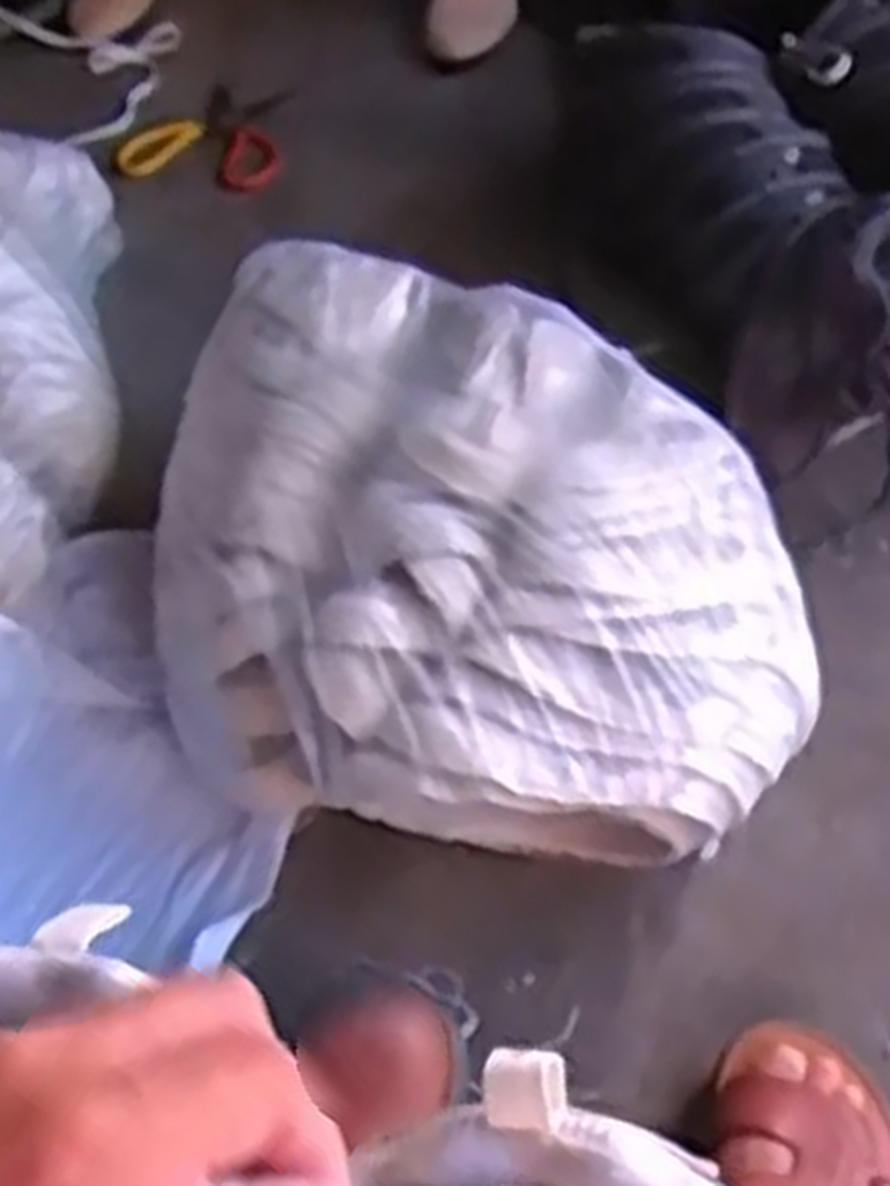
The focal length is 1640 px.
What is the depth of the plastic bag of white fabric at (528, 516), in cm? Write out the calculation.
Opposite edges: (153, 595), (804, 595)
Real span across the view ≈ 41.2 cm
Span in the image = 804 - 153 = 651 px
Depth = focal length * real span / span in the image = 1640 * 41.2 / 651 = 103.8 cm
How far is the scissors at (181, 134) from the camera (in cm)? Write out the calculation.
Opposite edges: (116, 144), (280, 166)
Real span across the view ≈ 15.3 cm
Span in the image = sqrt((280 - 116)^2 + (166 - 144)^2) = 165 px
Depth = focal length * real span / span in the image = 1640 * 15.3 / 165 = 152.1 cm
